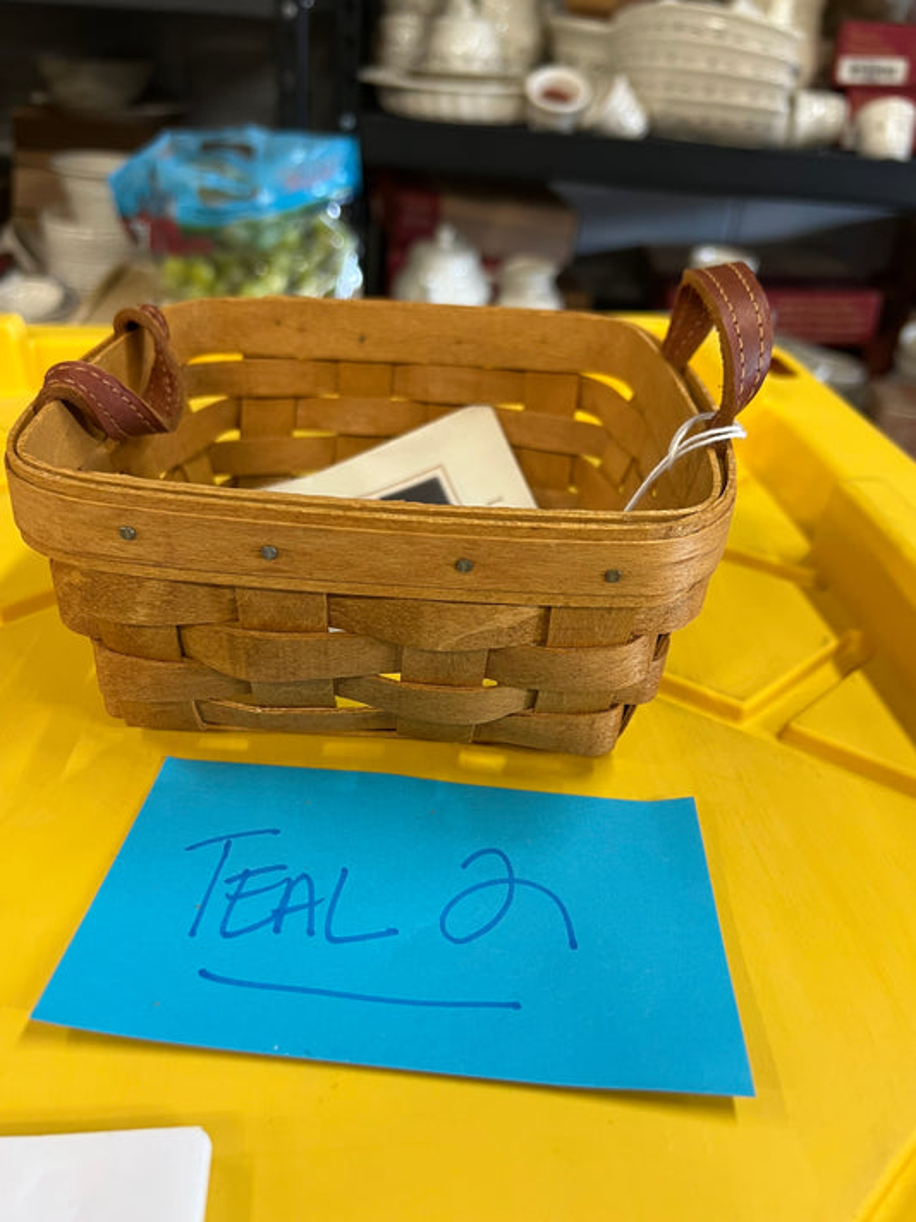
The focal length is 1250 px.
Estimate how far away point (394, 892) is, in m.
0.264
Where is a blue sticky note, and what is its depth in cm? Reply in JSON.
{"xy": [411, 930], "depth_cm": 25.8}
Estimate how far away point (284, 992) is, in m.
0.248
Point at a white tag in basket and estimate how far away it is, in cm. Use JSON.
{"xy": [432, 466], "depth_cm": 33.4}
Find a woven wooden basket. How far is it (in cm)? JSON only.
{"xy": [384, 569], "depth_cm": 25.2}
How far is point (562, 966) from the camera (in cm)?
25.5
